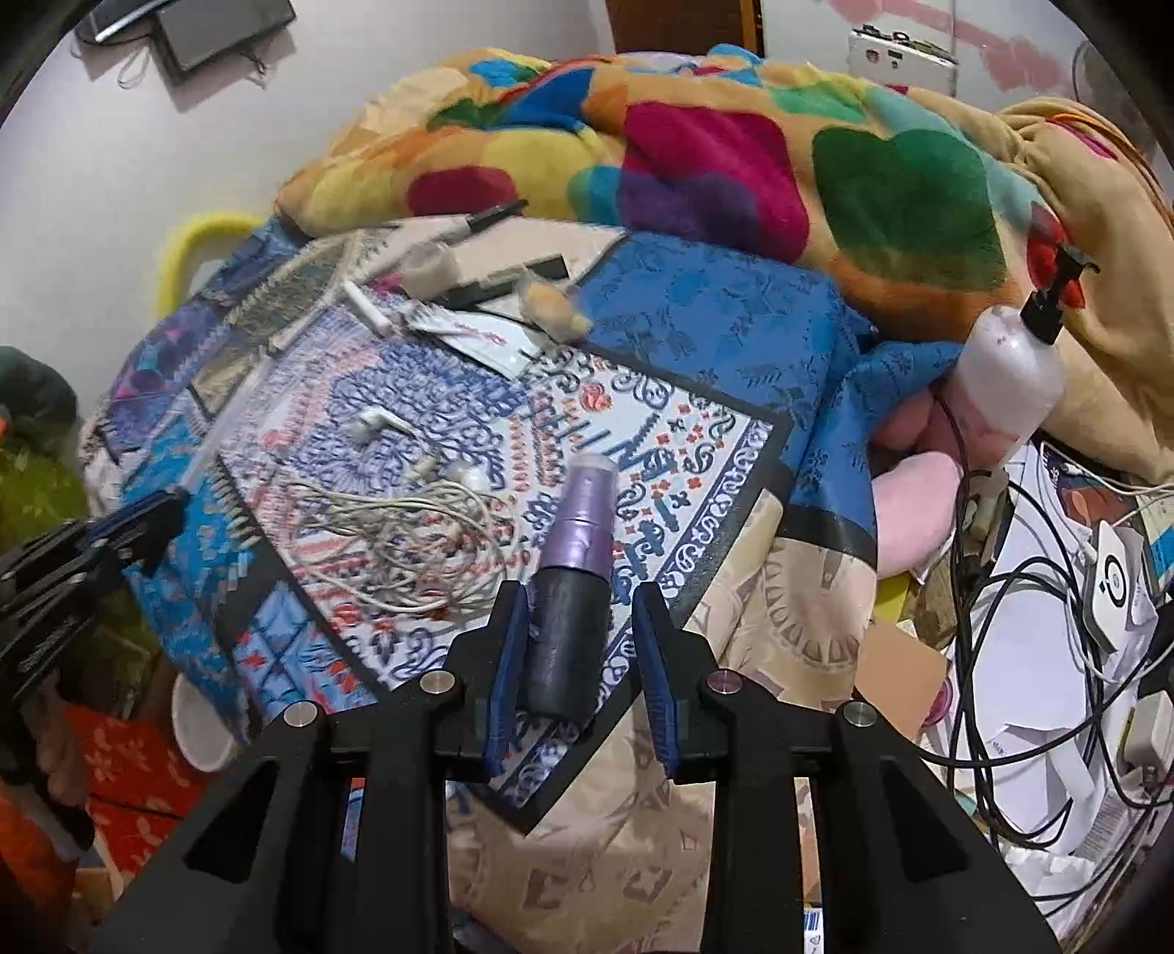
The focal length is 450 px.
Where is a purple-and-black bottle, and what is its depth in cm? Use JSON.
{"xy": [571, 580], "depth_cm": 11.7}
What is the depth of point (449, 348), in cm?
22.9
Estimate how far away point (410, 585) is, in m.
0.163
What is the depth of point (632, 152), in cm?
28.6
